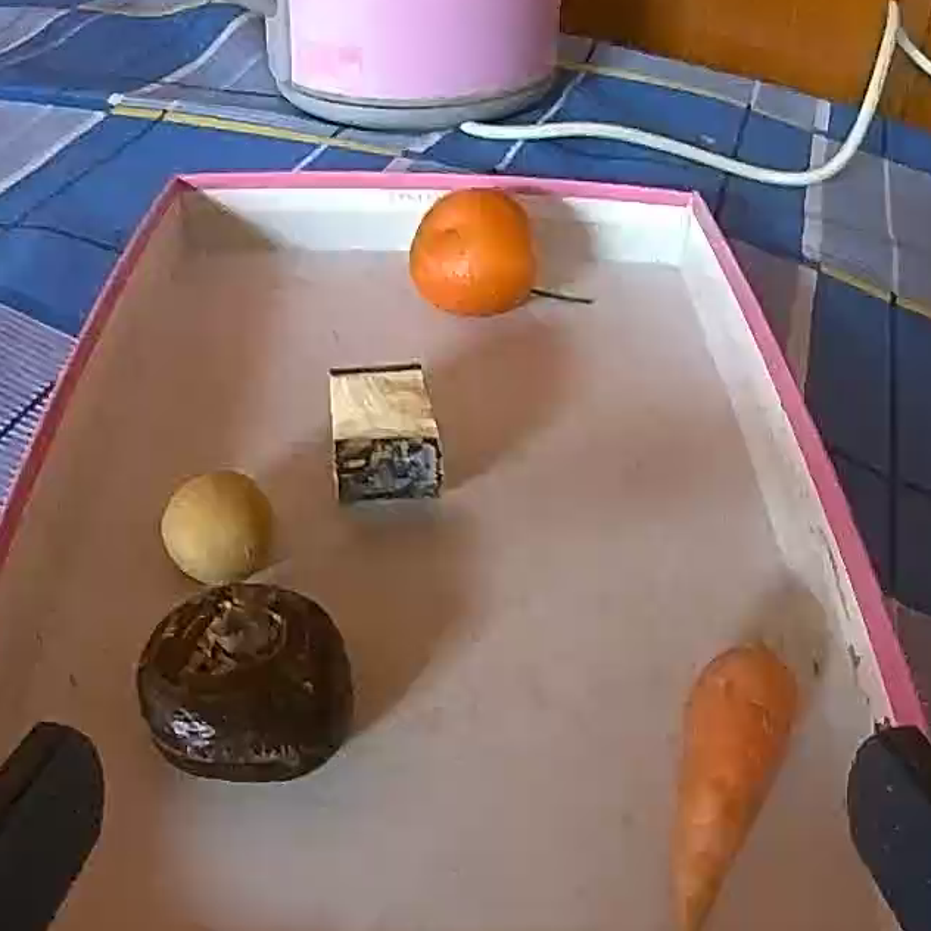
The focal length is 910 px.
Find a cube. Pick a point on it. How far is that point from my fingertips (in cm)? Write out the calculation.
Where the fingertips would meet: pixel (471, 697), depth ~ 13.1 cm
Cube: pixel (385, 430), depth ~ 20.3 cm
Ahead = object depth - fingertip depth = 20.3 - 13.1 = 7.2 cm
Right of the fingertips ~ -1.9 cm
Down from the fingertips ~ -4.2 cm
Total distance = sqrt(ahead**2 + right**2 + down**2) = sqrt(7.2**2 + (-1.9)**2 + (-4.2)**2) = 8.5 cm
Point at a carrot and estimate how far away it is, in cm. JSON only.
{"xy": [728, 769], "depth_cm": 15.8}
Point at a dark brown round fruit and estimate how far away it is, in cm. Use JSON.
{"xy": [245, 684], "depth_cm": 15.7}
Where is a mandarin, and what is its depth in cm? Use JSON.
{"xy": [469, 252], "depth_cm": 26.2}
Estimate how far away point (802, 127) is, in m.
0.431
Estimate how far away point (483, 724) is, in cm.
18.0
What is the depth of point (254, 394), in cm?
25.0
